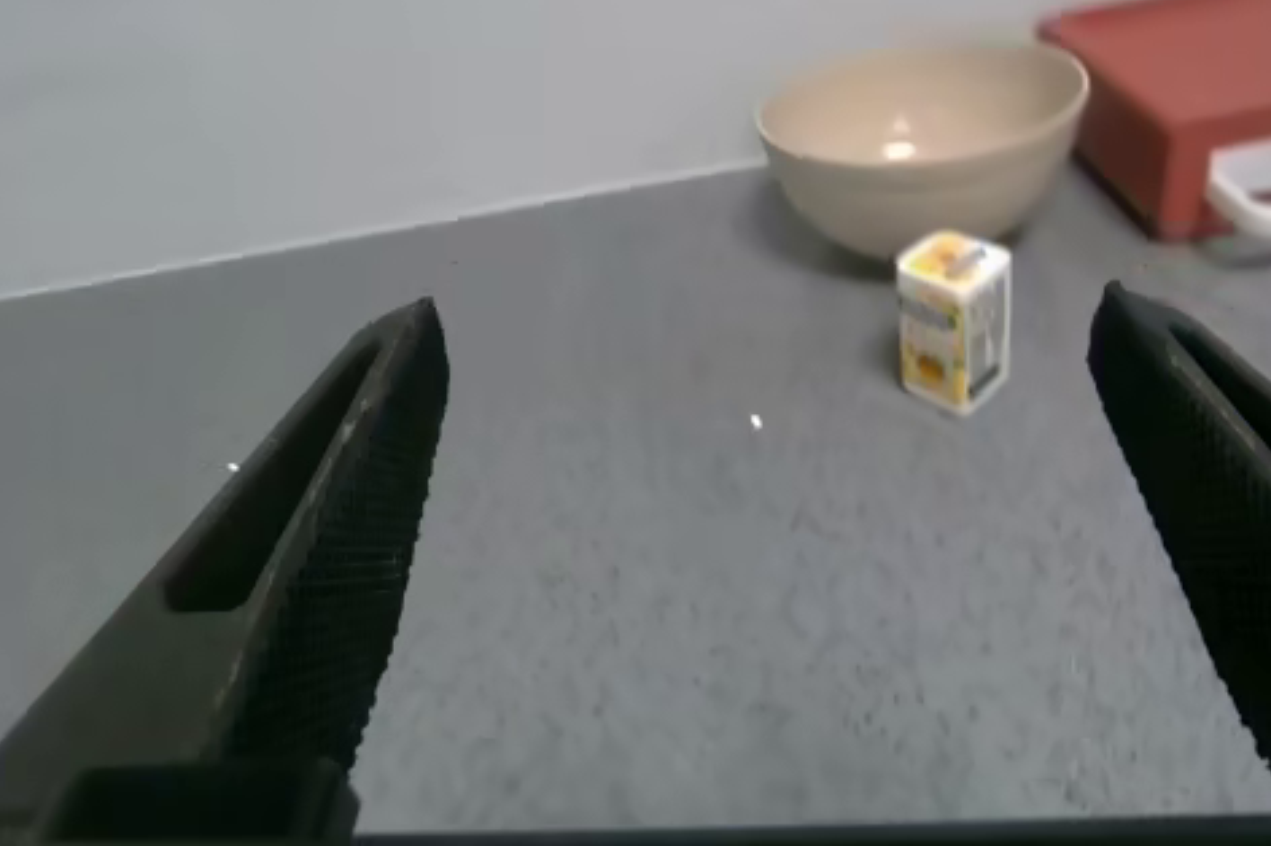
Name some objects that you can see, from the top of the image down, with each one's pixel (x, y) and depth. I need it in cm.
1. beige bowl: [881, 152], 61.5 cm
2. small white yellow box: [954, 286], 39.6 cm

